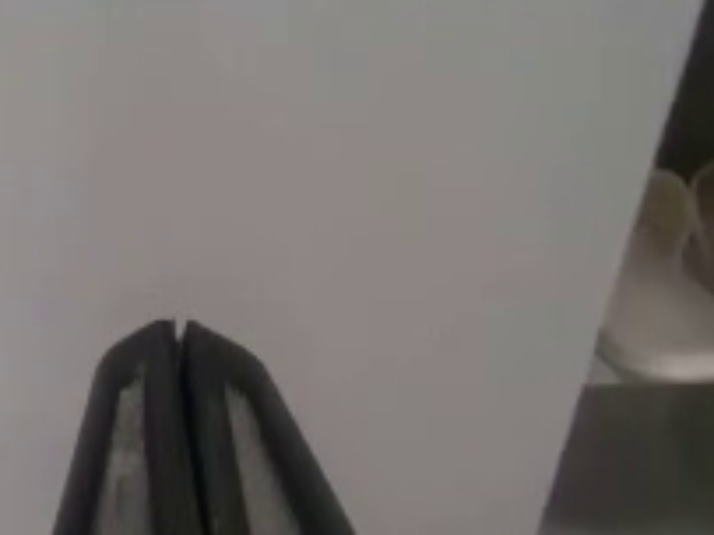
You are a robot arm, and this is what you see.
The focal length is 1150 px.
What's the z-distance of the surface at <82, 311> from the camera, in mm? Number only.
440

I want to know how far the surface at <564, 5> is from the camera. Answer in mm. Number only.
438

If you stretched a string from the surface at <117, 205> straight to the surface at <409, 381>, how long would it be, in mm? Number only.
155

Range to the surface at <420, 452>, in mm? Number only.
529

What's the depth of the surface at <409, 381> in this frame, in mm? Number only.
506

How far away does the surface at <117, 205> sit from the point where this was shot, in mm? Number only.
422

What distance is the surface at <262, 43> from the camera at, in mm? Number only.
410

